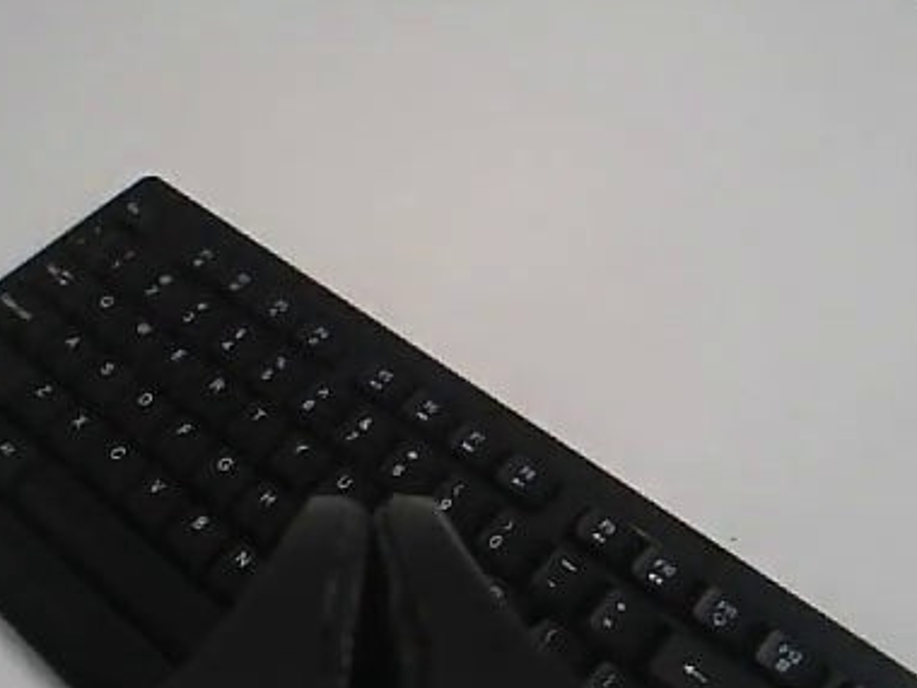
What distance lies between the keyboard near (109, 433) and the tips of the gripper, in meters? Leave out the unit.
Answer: 0.269
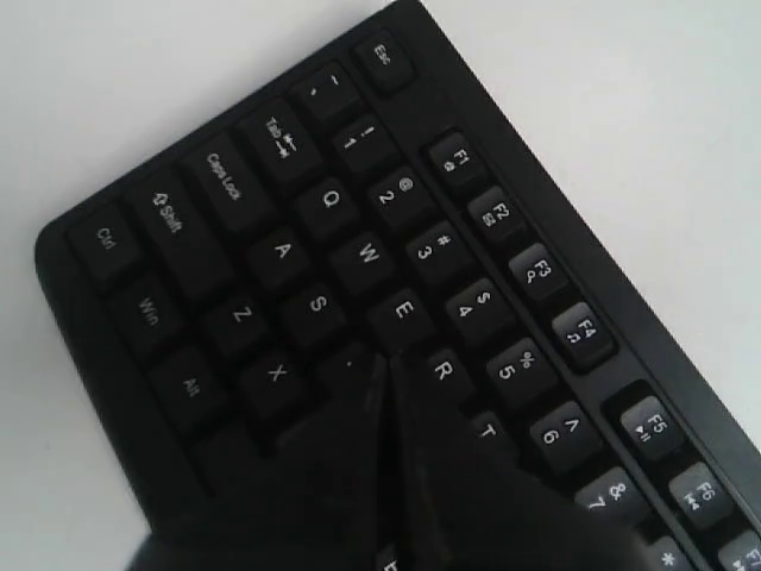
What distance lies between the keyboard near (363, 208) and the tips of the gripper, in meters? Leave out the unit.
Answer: 0.065
